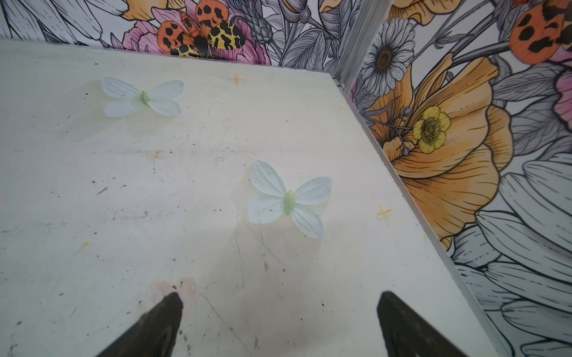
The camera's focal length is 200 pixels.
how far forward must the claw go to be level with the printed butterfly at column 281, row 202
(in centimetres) 13.8
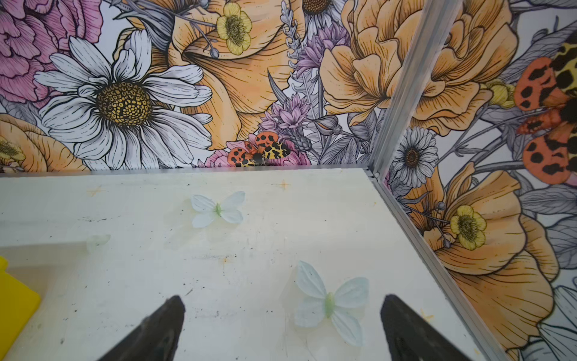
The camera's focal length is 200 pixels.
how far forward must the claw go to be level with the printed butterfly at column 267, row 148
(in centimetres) 42.2
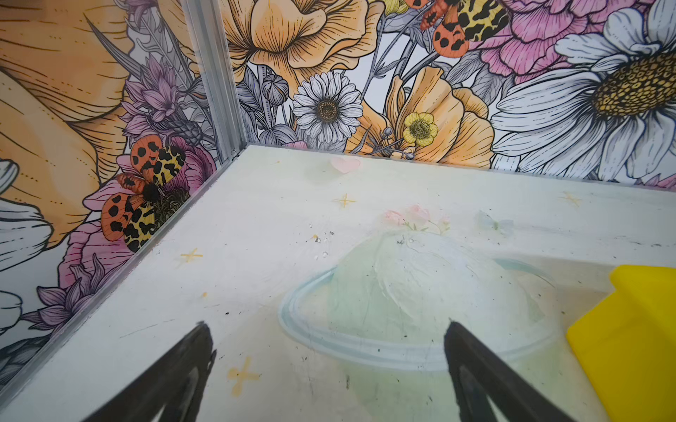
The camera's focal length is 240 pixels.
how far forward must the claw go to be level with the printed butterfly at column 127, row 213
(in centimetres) 20.8
